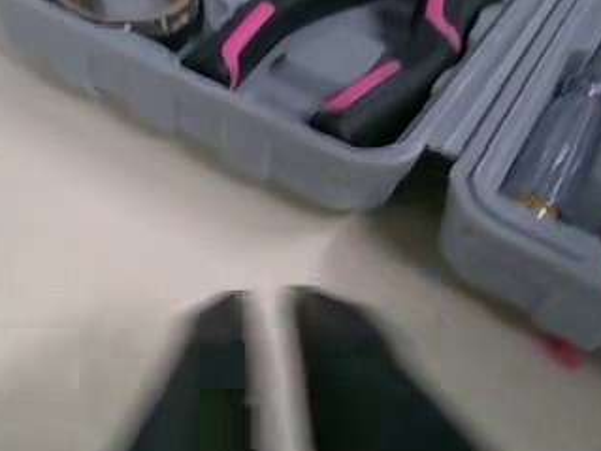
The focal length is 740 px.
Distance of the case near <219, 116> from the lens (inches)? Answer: 6.2 in
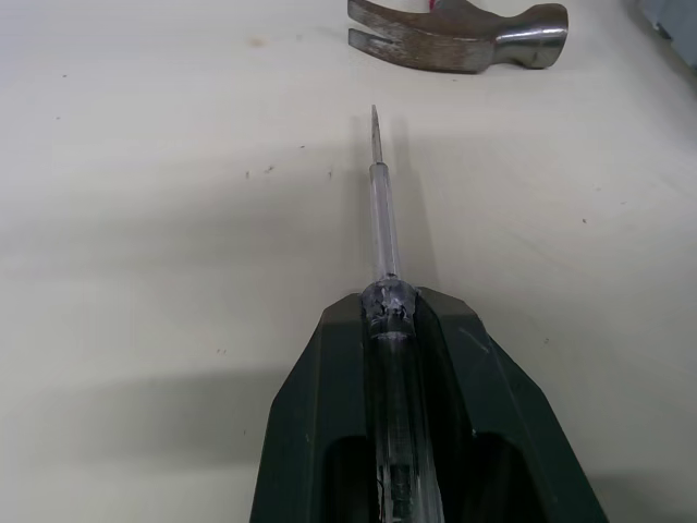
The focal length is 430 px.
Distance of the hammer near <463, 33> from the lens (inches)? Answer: 5.4 in
